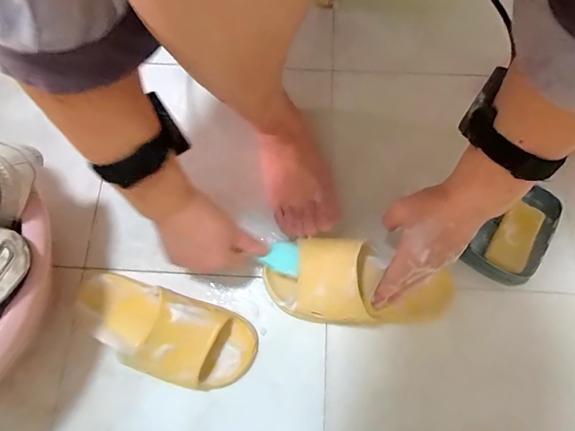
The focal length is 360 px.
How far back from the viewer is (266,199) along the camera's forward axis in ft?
1.609

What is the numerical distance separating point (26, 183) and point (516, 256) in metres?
0.569

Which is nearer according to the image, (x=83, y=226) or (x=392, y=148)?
(x=83, y=226)

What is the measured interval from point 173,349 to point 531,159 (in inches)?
15.56

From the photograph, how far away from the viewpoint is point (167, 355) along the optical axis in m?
0.402

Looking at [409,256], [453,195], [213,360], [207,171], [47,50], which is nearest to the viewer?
[47,50]

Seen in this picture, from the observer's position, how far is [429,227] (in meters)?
0.370

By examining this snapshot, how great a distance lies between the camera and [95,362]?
1.485ft

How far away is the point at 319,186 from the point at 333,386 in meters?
0.251

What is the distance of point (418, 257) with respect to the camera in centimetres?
38.9

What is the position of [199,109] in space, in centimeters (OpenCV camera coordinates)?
(-14.0, -16.9, 57.7)

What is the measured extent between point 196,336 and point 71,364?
17.1 centimetres

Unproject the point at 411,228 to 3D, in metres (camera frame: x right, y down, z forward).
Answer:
(0.131, 0.014, 0.383)

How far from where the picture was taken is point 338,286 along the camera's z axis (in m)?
0.405

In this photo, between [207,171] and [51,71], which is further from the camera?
[207,171]

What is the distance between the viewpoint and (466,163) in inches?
13.22

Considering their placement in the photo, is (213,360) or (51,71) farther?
(213,360)

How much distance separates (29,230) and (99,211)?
0.491 feet

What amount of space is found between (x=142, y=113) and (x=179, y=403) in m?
0.358

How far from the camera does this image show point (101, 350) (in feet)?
1.492

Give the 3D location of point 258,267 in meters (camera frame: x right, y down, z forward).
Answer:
(-0.038, 0.068, 0.478)

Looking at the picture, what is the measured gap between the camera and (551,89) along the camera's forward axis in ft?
0.837

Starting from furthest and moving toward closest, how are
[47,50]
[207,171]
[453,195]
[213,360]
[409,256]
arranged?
[207,171] → [213,360] → [409,256] → [453,195] → [47,50]
